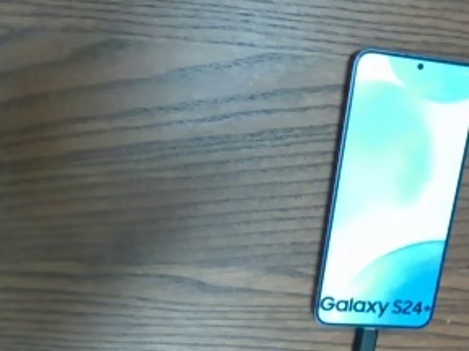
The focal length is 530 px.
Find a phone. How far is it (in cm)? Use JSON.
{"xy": [411, 106], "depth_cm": 29.0}
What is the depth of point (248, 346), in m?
0.317
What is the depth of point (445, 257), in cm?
32.4
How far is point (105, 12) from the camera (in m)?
0.263
